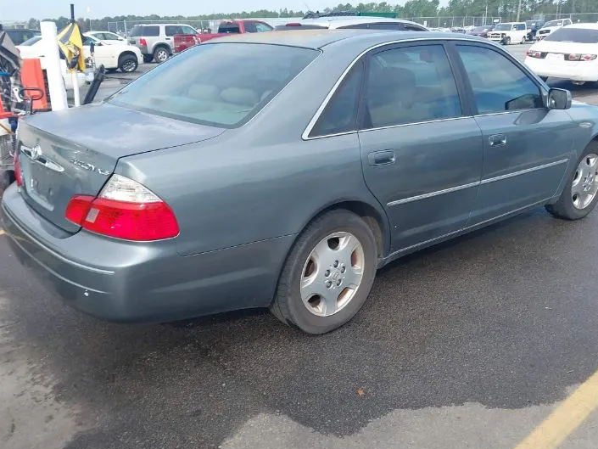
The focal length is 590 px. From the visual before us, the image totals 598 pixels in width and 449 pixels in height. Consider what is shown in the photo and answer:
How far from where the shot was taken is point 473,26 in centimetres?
4743

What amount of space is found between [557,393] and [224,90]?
228cm

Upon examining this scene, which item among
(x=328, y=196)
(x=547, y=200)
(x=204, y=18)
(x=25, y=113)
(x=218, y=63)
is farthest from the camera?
(x=204, y=18)

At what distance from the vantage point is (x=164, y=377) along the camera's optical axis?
2905mm

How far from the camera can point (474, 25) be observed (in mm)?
49100

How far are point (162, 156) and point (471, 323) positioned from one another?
2007 mm

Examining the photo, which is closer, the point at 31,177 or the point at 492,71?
the point at 31,177

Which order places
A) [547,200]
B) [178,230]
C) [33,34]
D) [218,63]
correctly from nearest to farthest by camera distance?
1. [178,230]
2. [218,63]
3. [547,200]
4. [33,34]

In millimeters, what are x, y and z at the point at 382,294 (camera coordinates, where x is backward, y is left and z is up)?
(-3784, -538, -450)

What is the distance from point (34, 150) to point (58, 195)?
0.42m

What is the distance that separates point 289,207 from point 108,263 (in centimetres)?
87

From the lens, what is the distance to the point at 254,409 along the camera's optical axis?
267cm

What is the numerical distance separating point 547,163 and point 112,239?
3.28 meters

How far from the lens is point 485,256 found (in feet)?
14.3

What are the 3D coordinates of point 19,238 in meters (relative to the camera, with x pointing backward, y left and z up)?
(-3.05, 1.43, -0.07)

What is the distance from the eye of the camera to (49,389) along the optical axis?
2.80 m

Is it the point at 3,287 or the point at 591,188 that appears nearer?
the point at 3,287

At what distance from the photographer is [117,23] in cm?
3743

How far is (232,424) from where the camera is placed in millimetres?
2576

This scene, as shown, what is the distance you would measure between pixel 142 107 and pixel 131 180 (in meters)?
1.04

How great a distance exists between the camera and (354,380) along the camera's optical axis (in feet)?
9.42

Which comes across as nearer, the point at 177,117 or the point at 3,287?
the point at 177,117

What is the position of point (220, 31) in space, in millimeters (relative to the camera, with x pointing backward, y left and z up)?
(-23901, 3173, 7838)
